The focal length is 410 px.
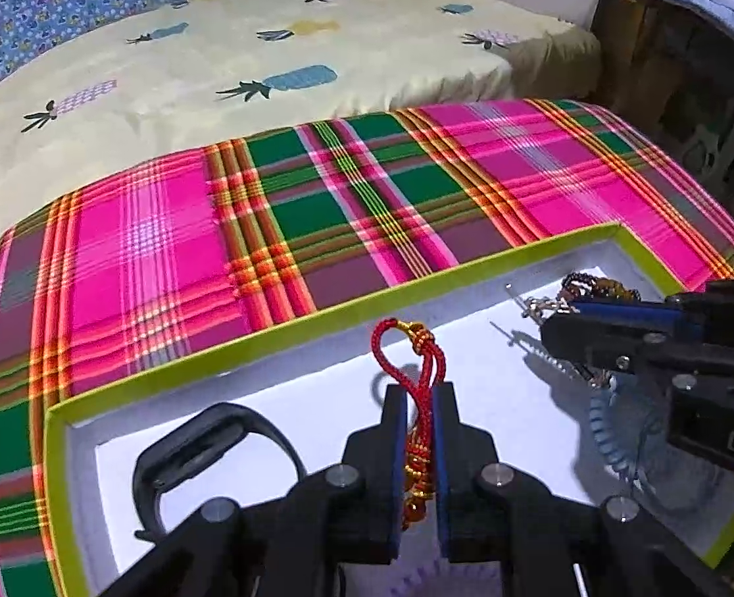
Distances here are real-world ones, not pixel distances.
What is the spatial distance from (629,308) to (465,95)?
0.543 metres

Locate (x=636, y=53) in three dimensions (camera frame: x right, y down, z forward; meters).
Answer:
(0.564, -0.536, 0.609)

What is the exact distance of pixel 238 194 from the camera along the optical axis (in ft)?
0.752

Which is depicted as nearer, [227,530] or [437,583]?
[227,530]

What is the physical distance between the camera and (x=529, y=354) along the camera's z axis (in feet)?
0.547

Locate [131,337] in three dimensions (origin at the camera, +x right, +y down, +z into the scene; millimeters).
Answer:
(-112, 19, 169)

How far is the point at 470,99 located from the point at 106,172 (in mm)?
536

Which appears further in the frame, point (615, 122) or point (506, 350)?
point (615, 122)

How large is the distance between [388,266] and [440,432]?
0.380 feet

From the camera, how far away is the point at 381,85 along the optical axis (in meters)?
0.496

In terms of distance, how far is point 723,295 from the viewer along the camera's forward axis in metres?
0.112

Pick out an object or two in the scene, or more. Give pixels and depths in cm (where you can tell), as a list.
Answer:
- blue coil tie (609, 431)
- black fitness band (212, 447)
- pineapple sheet (224, 56): 59.2 cm

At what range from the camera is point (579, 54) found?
77.2 cm

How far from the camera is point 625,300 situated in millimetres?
138

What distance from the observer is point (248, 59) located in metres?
0.575

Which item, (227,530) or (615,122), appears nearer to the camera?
(227,530)

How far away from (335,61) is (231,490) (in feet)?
2.014

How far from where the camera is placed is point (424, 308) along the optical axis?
16.2cm
